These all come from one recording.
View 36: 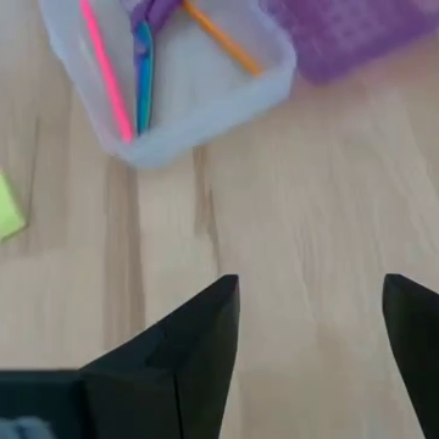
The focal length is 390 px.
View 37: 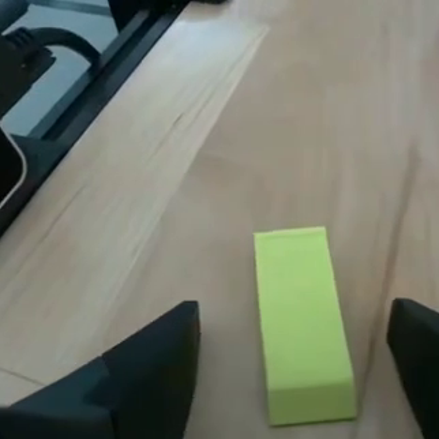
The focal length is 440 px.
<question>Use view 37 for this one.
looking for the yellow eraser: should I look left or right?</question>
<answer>right</answer>
